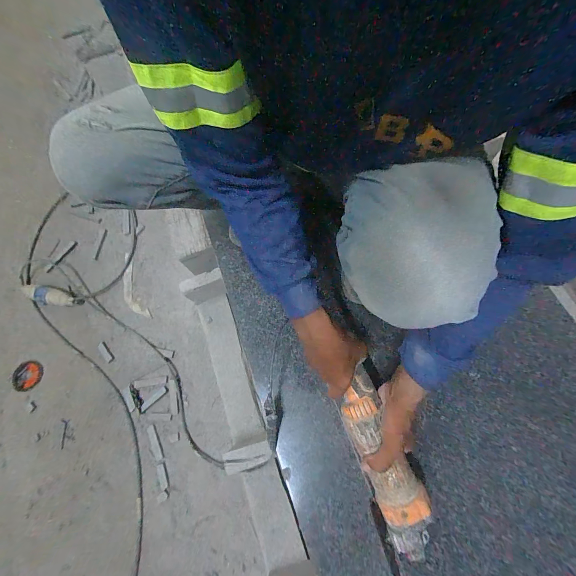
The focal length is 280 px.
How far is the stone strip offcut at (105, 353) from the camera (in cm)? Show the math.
Edge pixels: (99, 342), (112, 362)
True size ≈ 6.4 cm
Size in pixels = √((112 − 99)² + (362 − 342)²) = 24 px
Distance from the camera = focal length × true size / size in pixels = 280 × 6.4 / 24 = 74.7 cm
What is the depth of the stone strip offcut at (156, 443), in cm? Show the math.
Edge pixels: (148, 425), (160, 462)
True size ≈ 9.6 cm
Size in pixels = √((160 − 148)² + (462 − 425)²) = 39 px
Distance from the camera = focal length × true size / size in pixels = 280 × 9.6 / 39 = 68.9 cm
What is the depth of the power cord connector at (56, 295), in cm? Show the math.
Edge pixels: (23, 294), (84, 300)
True size ≈ 18.2 cm
Size in pixels = √((84 − 23)² + (300 − 294)²) = 61 px
Distance from the camera = focal length × true size / size in pixels = 280 × 18.2 / 61 = 83.5 cm
